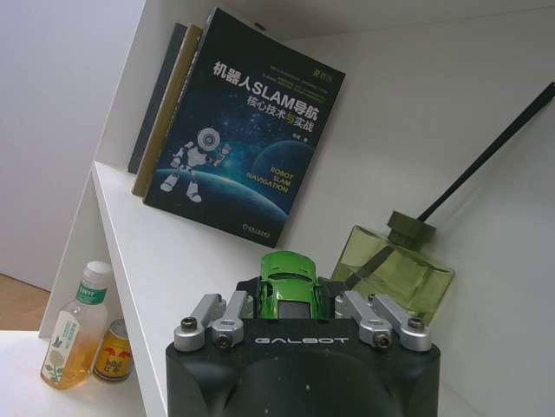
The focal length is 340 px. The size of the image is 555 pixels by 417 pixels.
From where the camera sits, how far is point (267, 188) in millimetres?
464

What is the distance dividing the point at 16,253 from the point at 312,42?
2.051 meters

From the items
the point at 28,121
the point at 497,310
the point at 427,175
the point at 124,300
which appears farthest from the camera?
the point at 28,121

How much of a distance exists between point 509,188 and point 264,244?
11.64 inches

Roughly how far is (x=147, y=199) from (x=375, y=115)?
0.302 metres

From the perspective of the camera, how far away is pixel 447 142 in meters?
0.326

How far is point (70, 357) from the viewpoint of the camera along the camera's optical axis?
52.4 centimetres

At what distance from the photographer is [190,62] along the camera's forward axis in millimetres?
437

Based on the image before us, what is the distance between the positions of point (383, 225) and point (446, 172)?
0.268 feet

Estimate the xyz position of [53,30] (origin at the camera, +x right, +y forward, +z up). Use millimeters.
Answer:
(-981, 1507, 808)

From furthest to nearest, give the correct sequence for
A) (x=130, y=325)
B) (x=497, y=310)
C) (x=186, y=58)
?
1. (x=186, y=58)
2. (x=497, y=310)
3. (x=130, y=325)

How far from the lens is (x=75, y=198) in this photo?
1.794 metres

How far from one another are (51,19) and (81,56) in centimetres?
18.2

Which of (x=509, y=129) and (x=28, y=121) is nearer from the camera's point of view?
(x=509, y=129)

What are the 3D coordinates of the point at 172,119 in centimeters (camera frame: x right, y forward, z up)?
(-12.8, 43.0, 11.7)

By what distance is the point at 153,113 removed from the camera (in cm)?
57.2

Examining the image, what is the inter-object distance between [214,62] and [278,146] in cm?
13.3

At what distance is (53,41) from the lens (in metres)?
1.521

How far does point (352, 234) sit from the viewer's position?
13.38 inches

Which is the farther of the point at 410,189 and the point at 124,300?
the point at 410,189

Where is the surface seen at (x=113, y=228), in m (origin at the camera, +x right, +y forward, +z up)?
(-0.154, 0.327, -0.017)

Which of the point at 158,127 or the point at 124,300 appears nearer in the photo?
the point at 124,300

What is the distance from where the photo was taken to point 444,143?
329mm
